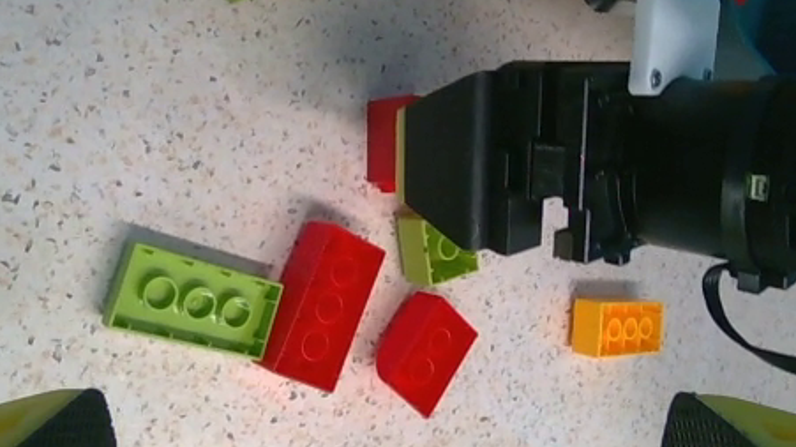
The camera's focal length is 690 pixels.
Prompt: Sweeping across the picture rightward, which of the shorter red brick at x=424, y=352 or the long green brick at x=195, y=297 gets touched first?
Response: the long green brick

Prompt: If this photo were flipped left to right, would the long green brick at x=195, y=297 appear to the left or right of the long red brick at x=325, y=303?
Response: right

